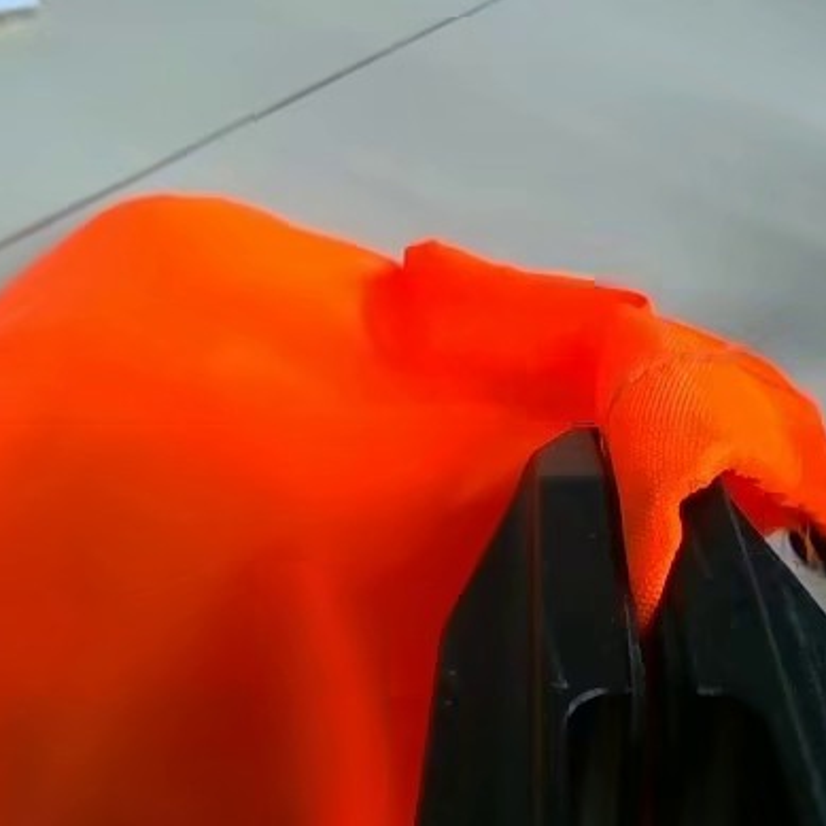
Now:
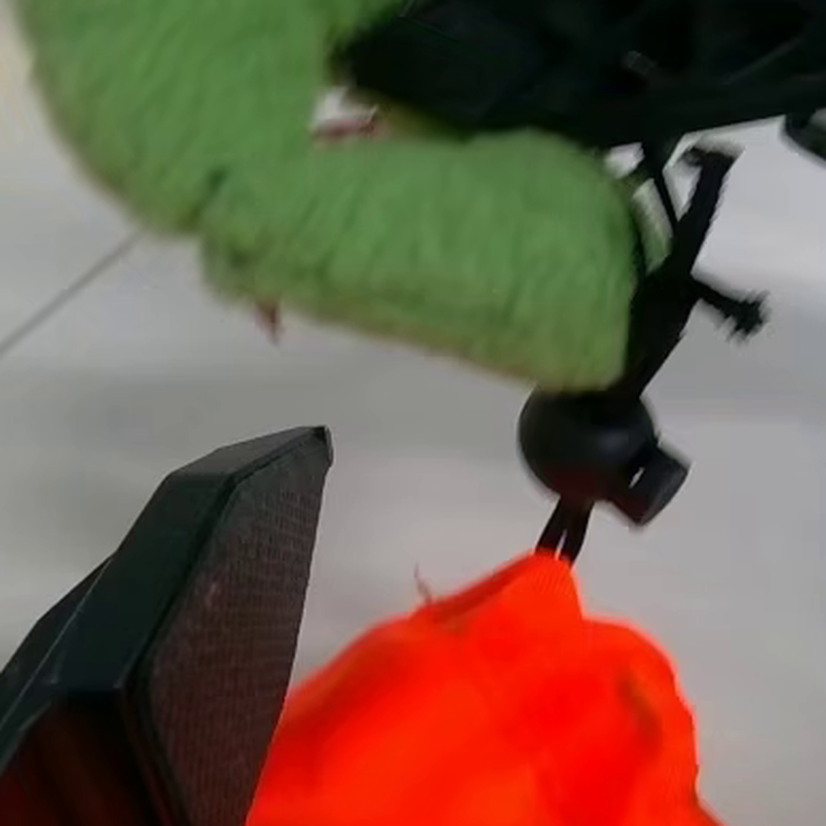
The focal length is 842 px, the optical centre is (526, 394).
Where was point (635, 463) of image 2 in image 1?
moved
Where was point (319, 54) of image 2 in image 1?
out of view
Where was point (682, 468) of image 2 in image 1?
moved
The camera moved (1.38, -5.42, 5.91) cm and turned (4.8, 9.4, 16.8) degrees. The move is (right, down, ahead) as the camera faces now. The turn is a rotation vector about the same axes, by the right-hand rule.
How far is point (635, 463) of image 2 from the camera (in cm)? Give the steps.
In image 1: it moved, so can't triangulate
Estimated depth: about 11.4 cm
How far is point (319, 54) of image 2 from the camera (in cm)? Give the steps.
In image 1: out of view, so can't triangulate
Estimated depth: about 9.1 cm
